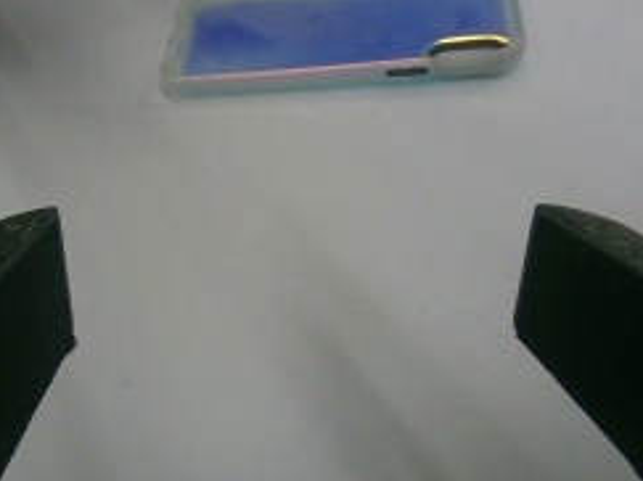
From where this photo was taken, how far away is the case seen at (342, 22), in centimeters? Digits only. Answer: 25.6
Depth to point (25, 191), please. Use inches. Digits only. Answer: 8.8
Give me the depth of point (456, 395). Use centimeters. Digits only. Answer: 16.2
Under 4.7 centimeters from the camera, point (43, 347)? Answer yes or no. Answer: no
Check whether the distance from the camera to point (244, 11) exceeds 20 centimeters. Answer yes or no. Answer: yes
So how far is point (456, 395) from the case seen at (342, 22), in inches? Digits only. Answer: 6.7
